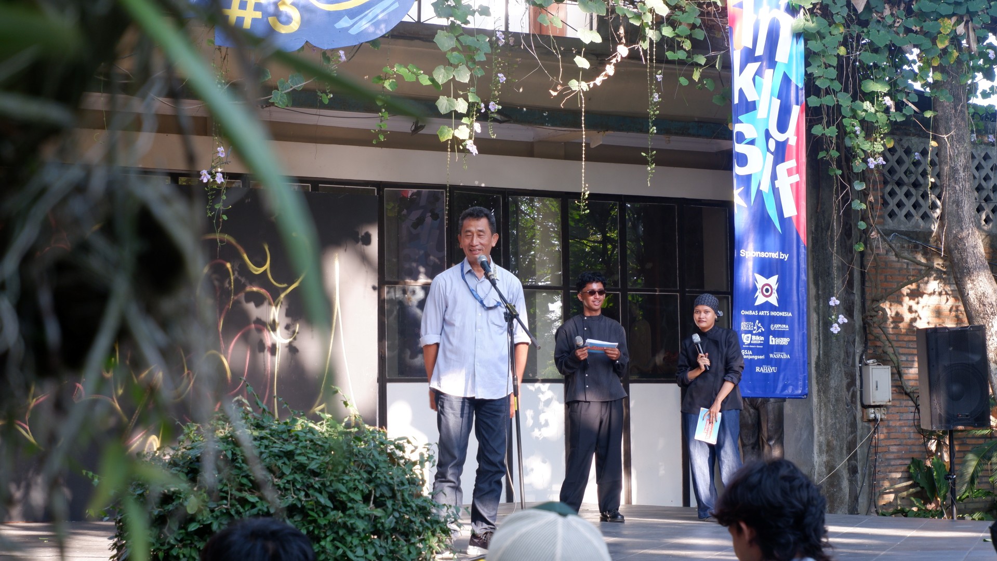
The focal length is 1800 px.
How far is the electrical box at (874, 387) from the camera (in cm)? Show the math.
Edge pixels: (876, 364), (876, 406)
Physical size ≈ 37.9 cm
Apparent size = 406 − 364 = 42 px
Depth = focal length × physical size ÷ apparent size = 1800 × 37.9 ÷ 42 = 1624.3 cm
